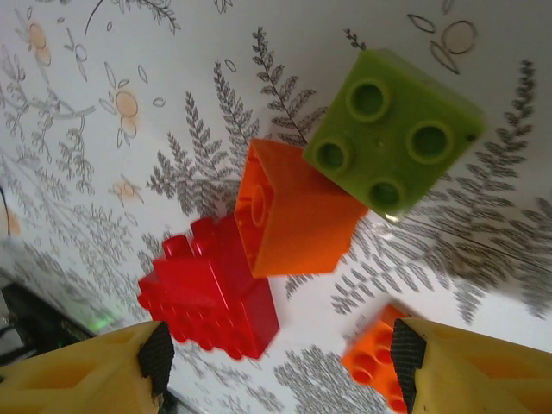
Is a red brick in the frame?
Yes
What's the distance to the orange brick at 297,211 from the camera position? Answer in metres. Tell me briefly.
Maybe 0.091 metres.
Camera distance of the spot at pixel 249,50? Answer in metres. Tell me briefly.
It's 0.107 metres away.
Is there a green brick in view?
Yes
